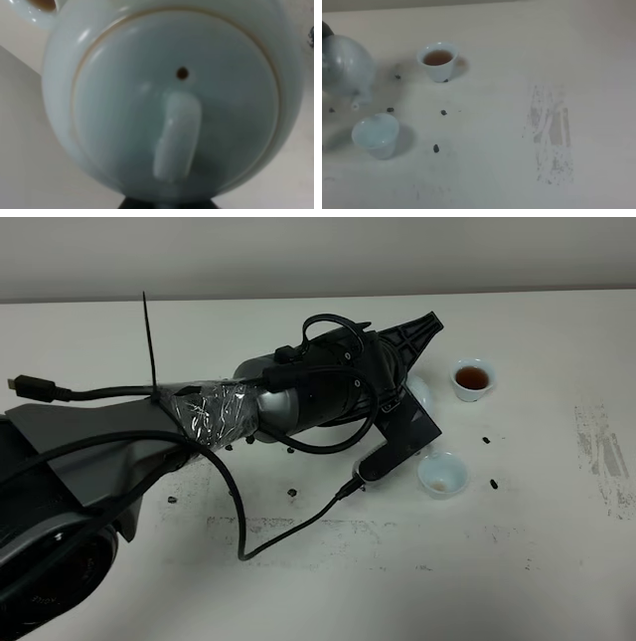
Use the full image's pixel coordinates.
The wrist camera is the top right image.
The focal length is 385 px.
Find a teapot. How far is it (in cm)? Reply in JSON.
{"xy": [344, 63], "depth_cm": 40.7}
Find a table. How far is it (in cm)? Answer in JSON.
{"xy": [482, 179], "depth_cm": 44.7}
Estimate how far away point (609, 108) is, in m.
0.491
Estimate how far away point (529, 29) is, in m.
0.629
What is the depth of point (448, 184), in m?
0.450
